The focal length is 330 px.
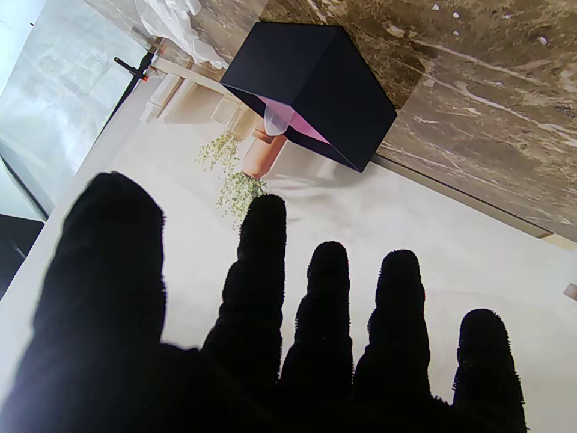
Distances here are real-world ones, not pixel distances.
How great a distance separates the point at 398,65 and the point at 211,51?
1.187 feet

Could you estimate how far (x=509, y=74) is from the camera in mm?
202

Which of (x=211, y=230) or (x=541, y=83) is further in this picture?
(x=211, y=230)

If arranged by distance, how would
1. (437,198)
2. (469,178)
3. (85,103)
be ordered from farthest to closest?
(85,103), (437,198), (469,178)

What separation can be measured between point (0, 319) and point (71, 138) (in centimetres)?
112.8

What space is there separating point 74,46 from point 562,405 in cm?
259.0

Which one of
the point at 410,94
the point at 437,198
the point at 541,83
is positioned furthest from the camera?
the point at 437,198

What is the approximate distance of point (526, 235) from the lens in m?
0.506

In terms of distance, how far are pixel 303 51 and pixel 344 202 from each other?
415 millimetres

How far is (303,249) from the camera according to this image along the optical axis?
685 mm

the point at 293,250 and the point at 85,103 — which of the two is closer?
the point at 293,250

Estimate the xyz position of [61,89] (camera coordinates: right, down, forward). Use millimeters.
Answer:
(-1367, -761, 2009)

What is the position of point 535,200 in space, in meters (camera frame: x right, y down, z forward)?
(0.275, -0.018, 0.358)

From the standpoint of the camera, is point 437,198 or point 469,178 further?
point 437,198

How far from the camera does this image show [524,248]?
1.651ft

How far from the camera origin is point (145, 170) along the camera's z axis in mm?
999

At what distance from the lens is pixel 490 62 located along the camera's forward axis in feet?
0.667

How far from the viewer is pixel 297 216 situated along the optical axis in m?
0.708

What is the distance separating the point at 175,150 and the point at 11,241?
3156 millimetres

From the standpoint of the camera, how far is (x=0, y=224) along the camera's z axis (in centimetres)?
307.9

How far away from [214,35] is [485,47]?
375 mm

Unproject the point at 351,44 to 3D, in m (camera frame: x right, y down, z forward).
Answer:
(0.053, -0.143, 0.275)

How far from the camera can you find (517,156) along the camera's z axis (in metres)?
0.293
